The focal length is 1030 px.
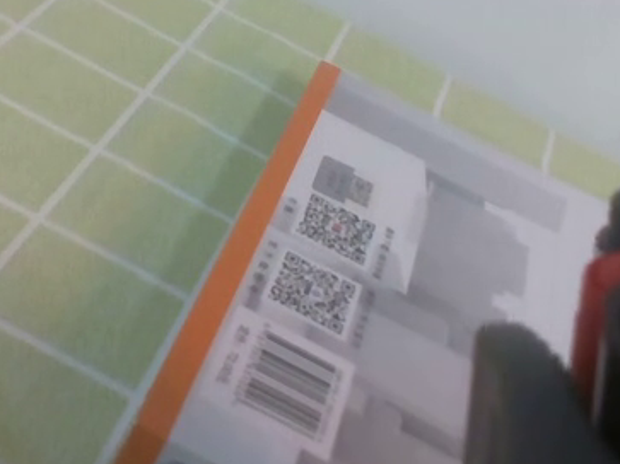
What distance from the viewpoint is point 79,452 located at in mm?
240

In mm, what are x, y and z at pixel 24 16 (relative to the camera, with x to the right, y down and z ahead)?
(-100, -76, 356)

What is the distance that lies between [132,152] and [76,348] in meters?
0.088

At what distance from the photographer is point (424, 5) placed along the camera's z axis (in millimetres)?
438

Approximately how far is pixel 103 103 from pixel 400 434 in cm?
15.2

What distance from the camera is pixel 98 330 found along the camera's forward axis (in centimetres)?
26.9

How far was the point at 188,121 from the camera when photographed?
353mm

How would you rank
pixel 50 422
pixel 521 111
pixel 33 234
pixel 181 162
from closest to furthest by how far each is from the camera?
pixel 50 422 → pixel 33 234 → pixel 181 162 → pixel 521 111

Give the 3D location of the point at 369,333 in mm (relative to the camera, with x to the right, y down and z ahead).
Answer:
(17, 28, 290)

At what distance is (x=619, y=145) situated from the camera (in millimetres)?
454

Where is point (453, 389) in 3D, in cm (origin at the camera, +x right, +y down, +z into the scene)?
(3.9, 4.3, 28.6)

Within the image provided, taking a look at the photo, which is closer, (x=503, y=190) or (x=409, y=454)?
(x=409, y=454)

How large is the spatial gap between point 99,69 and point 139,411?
15.4cm

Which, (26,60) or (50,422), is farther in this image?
(26,60)

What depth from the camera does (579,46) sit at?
1.424 feet

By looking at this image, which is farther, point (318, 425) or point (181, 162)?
point (181, 162)

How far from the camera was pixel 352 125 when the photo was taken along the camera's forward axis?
36.8 centimetres

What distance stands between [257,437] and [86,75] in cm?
15.7

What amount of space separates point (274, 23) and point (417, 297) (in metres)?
0.162

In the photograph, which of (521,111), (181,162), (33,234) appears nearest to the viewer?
(33,234)

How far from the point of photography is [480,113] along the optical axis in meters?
0.439

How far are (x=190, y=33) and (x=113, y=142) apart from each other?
8.2 cm

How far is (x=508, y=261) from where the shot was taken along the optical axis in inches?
13.33
